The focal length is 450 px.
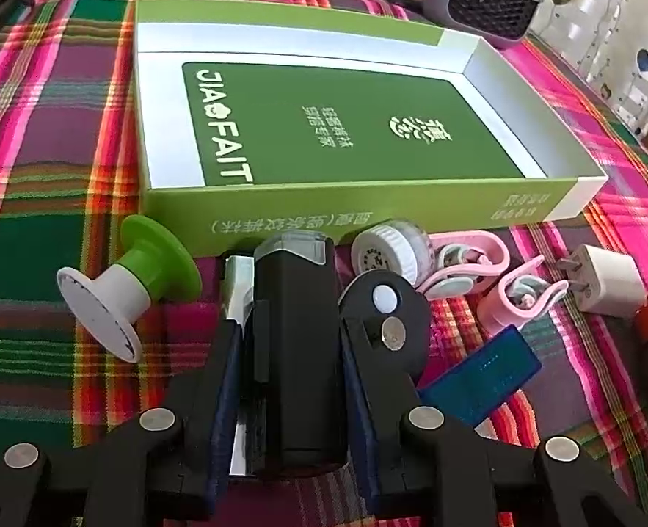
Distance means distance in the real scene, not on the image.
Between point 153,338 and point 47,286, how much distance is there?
4.1 cm

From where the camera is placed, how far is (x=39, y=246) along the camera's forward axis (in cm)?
13.7

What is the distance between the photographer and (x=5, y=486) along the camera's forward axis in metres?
0.05

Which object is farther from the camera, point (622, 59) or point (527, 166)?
point (622, 59)

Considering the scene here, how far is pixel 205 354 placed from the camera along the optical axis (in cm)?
13.7

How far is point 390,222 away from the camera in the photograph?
0.16 meters

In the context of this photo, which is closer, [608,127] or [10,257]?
[10,257]

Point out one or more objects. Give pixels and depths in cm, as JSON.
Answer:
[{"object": "green box", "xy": [359, 201], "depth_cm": 15.7}]

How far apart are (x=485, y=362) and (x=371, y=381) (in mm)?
72

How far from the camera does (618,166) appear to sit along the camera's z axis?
0.32 meters

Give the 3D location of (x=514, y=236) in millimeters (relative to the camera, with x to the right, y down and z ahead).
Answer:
(96, -12, 215)

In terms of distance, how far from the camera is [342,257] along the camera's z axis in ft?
0.57

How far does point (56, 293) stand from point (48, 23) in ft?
0.65

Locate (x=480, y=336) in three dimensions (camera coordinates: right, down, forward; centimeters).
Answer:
(6.3, 3.0, 17.3)

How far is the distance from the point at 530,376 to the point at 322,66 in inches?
8.06

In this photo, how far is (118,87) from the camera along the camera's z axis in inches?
7.76

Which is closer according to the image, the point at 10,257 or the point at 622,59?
the point at 10,257

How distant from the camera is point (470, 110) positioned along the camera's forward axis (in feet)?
0.91
